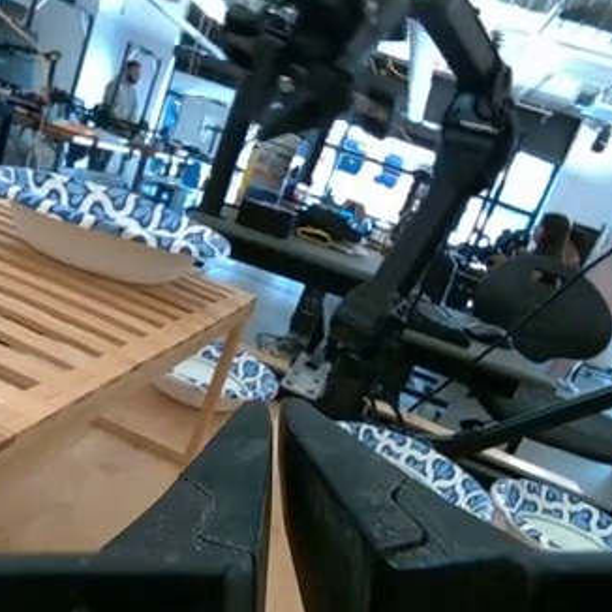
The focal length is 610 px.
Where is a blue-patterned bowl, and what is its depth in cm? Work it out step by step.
Pixel: (447, 475)
Endpoints: (364, 422), (492, 507)
Apparent size = √((492 − 364)² + (507 − 422)²) = 154 px
Actual size ≈ 15.9 cm
Distance from the camera = focal length × actual size / apparent size = 610 × 15.9 / 154 = 63.0 cm
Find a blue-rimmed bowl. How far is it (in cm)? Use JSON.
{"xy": [141, 244], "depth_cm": 39.0}
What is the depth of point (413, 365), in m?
1.205
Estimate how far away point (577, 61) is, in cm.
430.9
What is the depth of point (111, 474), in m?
0.514
